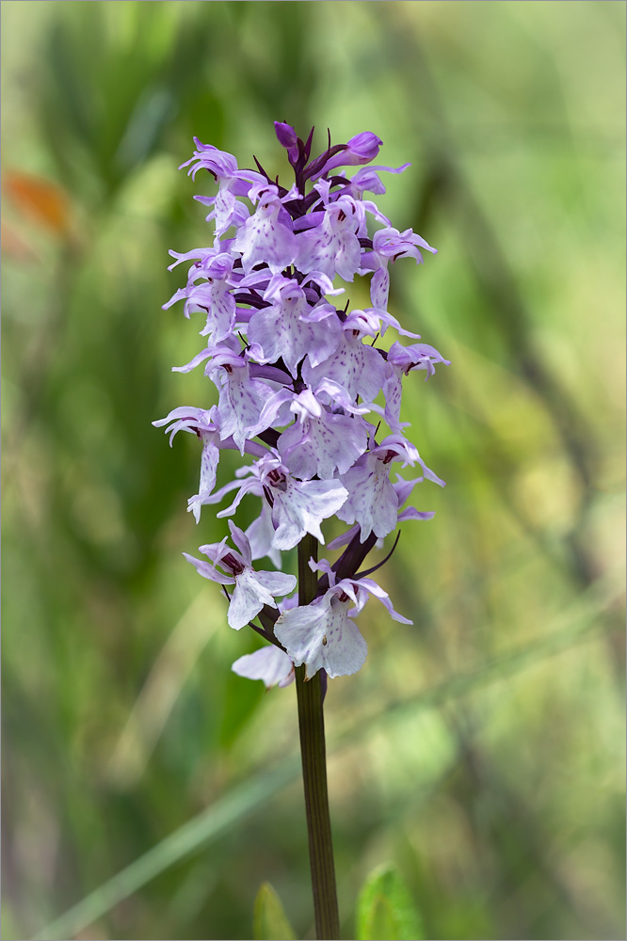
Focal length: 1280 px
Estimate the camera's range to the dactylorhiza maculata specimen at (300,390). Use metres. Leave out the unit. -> 0.163
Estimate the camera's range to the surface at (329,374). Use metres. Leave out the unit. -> 0.160
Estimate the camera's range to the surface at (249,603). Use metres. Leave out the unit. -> 0.162
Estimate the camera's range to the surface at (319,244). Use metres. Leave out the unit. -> 0.159
